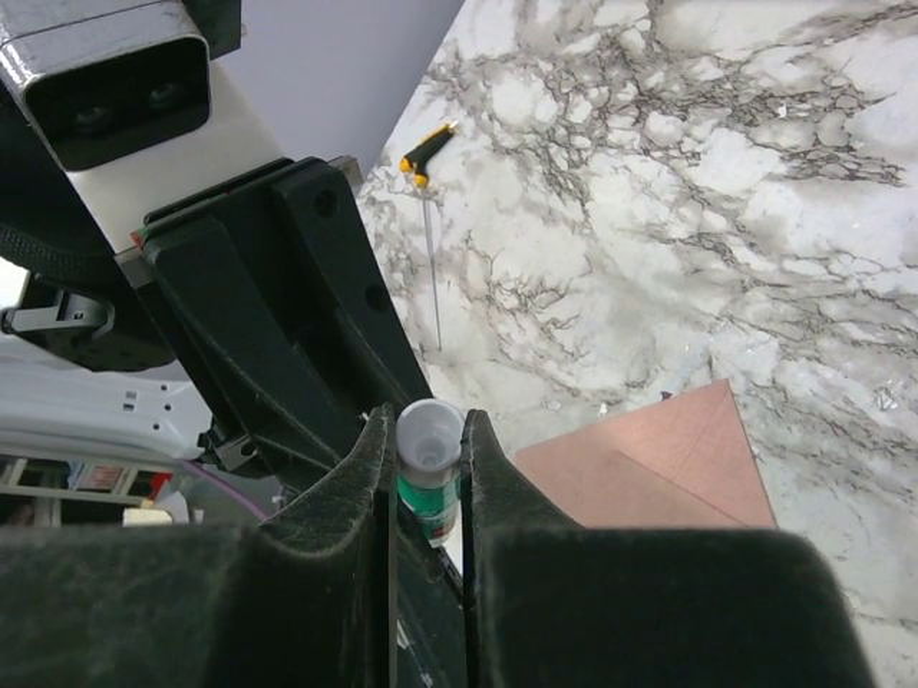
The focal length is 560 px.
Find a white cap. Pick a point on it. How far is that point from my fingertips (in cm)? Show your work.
Where the fingertips would meet: at (441, 421), depth ≈ 14.9 cm
White cap: at (428, 429), depth ≈ 13.8 cm
Forward = object depth - fingertip depth = 13.8 - 14.9 = -1.1 cm
Right of the fingertips ≈ -0.3 cm
Down from the fingertips ≈ 0.0 cm
Straight-line distance = sqrt(forward^2 + right^2 + down^2) = sqrt((-1.1)^2 + (-0.3)^2 + 0.0^2) = 1.1 cm
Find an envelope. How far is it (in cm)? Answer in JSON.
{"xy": [670, 465], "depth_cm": 34.5}
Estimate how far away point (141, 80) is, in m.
0.131
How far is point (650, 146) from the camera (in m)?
0.421
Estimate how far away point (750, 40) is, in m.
0.385
